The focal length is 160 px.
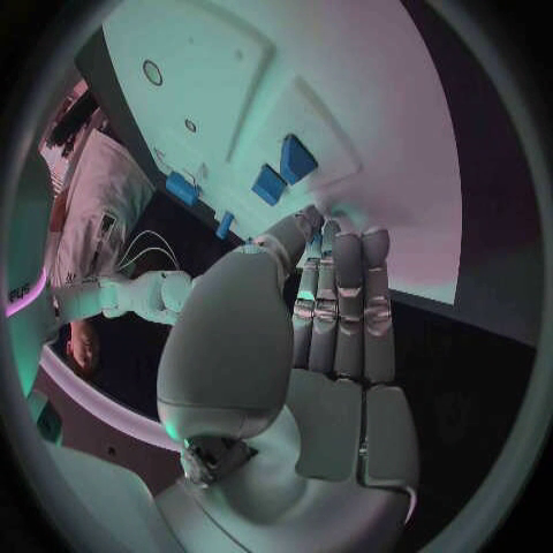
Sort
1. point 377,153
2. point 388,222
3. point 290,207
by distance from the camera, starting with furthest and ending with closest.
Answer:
1. point 290,207
2. point 388,222
3. point 377,153

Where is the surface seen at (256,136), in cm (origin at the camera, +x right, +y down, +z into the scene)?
(-1.5, -7.6, 9.0)

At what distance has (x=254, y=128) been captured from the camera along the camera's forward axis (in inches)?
3.37

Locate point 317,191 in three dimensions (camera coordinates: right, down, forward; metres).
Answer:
(0.030, -0.051, 0.111)

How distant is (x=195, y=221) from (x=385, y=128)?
0.719 metres

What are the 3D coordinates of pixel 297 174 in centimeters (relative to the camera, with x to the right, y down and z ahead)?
(1.1, -4.4, 7.8)

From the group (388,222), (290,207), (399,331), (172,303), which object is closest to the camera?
(388,222)

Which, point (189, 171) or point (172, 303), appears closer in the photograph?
point (189, 171)

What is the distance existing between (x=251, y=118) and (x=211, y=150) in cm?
6.8

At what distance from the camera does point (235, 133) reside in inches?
3.63

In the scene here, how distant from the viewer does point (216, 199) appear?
0.827ft

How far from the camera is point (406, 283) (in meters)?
0.146

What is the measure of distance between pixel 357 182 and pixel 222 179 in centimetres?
15.4

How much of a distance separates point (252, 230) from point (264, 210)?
9.7 centimetres

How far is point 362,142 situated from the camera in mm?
61

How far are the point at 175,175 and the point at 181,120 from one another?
159 millimetres

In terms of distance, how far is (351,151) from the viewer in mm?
68

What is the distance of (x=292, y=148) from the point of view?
74mm

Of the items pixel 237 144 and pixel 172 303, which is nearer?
pixel 237 144

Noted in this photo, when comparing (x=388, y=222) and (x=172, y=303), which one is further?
(x=172, y=303)

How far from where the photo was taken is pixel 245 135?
0.308 feet

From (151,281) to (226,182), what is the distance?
0.340 metres

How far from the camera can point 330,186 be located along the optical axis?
9.9 cm
